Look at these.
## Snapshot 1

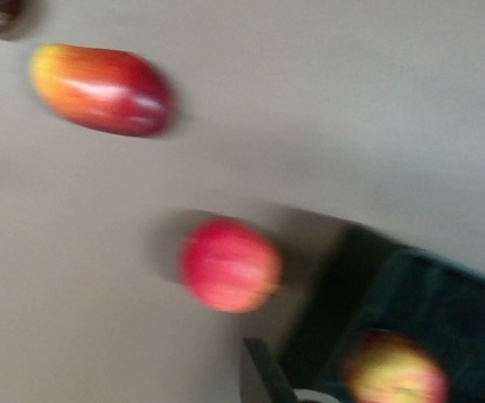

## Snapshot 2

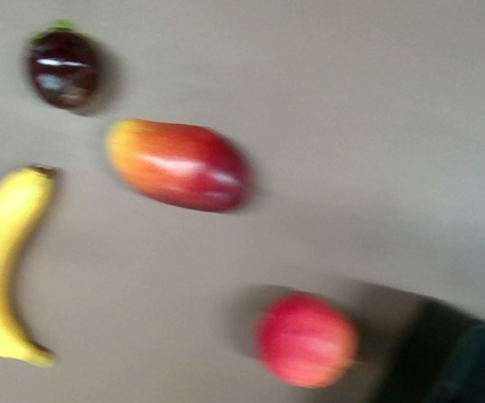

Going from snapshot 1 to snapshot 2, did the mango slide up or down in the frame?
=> down
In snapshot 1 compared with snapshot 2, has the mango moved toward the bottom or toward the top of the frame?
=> toward the top
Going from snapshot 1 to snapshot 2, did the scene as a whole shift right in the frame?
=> yes
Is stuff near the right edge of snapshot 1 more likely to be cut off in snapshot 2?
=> yes
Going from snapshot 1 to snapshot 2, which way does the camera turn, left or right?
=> left
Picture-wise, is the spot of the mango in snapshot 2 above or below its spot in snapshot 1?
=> below
